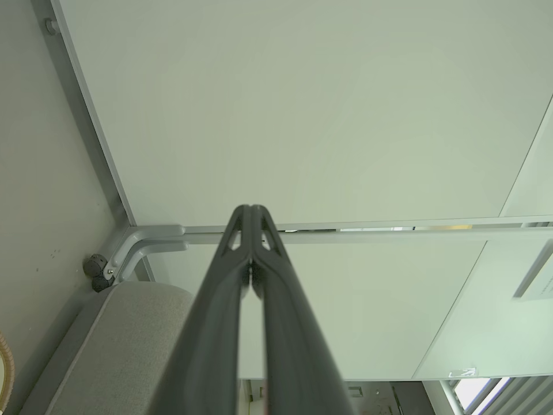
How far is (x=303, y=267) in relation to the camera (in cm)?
106.1

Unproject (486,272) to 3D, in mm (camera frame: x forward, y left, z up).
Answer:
(1116, -786, -247)

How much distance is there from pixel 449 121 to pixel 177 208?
0.828 metres

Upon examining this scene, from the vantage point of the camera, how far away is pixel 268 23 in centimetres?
65.9

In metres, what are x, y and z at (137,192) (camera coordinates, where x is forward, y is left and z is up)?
(0.865, 0.444, 0.050)

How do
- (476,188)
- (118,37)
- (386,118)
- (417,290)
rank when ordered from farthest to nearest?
1. (417,290)
2. (476,188)
3. (386,118)
4. (118,37)

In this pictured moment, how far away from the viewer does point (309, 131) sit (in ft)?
2.638

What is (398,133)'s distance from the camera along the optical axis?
2.693 ft

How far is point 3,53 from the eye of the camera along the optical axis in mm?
526

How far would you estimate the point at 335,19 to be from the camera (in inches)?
26.13

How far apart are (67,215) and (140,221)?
24.4 cm

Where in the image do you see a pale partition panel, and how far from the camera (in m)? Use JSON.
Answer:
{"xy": [305, 115], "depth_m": 0.779}

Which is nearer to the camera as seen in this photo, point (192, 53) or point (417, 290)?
point (192, 53)

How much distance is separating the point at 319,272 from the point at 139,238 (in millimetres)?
674

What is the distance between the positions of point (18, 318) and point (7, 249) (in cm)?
15.4

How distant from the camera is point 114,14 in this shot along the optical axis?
0.613 metres

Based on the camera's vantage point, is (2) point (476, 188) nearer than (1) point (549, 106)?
No

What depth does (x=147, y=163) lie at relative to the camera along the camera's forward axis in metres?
0.817
